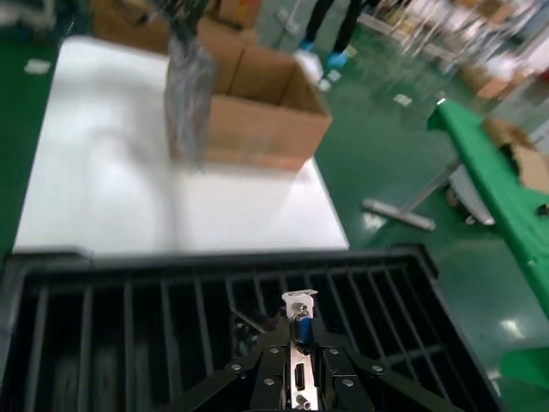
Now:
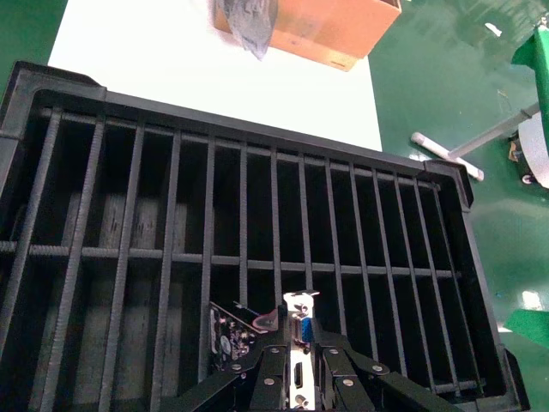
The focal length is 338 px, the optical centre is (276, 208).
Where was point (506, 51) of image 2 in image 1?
[418, 111]
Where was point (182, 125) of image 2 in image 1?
[167, 271]
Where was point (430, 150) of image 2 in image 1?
[382, 213]
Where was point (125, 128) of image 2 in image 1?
[113, 287]
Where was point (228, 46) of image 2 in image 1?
[189, 175]
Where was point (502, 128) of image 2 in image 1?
[436, 182]
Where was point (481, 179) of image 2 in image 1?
[433, 228]
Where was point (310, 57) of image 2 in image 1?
[263, 166]
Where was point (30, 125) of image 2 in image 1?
[21, 313]
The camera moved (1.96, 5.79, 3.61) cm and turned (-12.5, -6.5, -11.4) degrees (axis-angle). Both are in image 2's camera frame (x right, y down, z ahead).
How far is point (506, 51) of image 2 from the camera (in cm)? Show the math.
Same point in image 1: (418, 111)
Lens distortion: small
With the camera's turn undone = (418, 111) rotated by (12.5, 6.5, 11.4) degrees = (508, 56)
Disparity in y = 56 - 51 = 5 px, too small to triangulate
Depth by eye ≈ 276.1 cm
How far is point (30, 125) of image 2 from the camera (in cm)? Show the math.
Same point in image 1: (21, 313)
Lens distortion: small
With the camera's turn undone = (21, 313) rotated by (12.5, 6.5, 11.4) degrees = (75, 189)
Disparity in y = 189 - 125 = 64 px
Pixels from centre = 189 - 208 = -19 px
Depth = (focal length × move down - pixels from centre × move ahead) / disparity = (338 × 5.79 - (-19) × 3.61) / 64 = (1957.02 - (-68.59)) / 64 = 2025.61 / 64 = 31.7 cm
